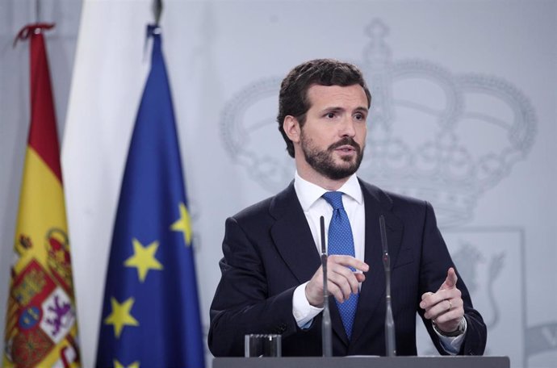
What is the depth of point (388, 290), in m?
5.991
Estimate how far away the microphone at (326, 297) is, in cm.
598.0
